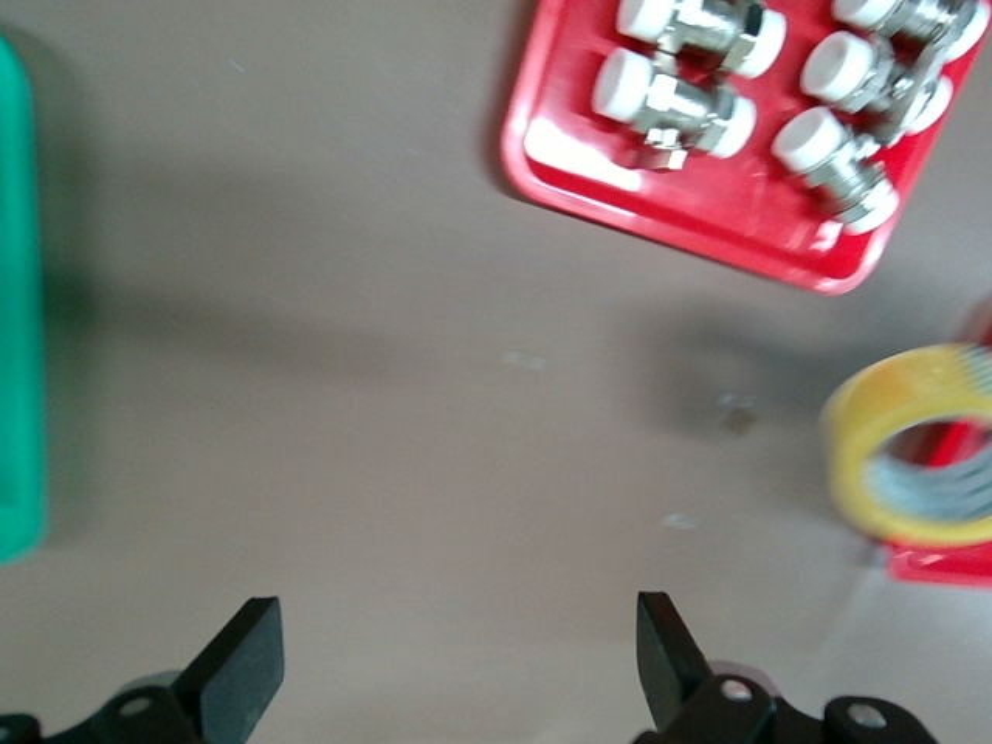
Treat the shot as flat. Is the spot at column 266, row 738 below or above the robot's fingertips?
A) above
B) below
B
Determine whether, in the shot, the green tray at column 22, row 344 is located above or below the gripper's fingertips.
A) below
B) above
B
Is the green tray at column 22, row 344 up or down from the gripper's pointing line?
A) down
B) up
B
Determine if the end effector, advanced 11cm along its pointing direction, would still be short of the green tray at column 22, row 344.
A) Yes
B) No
A
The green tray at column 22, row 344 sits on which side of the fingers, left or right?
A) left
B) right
A
